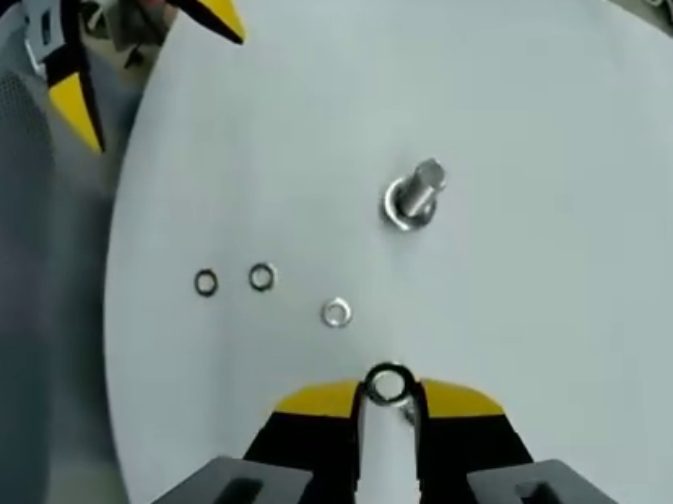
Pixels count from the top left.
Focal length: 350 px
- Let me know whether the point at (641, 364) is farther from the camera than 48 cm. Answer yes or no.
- No.
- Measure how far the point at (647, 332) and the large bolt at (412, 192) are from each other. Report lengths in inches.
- 11.1 in.
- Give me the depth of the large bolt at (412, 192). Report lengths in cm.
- 19.3 cm.
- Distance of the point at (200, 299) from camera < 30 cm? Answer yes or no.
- Yes.
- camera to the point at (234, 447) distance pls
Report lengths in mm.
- 207 mm.
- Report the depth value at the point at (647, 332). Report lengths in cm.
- 22.6 cm.
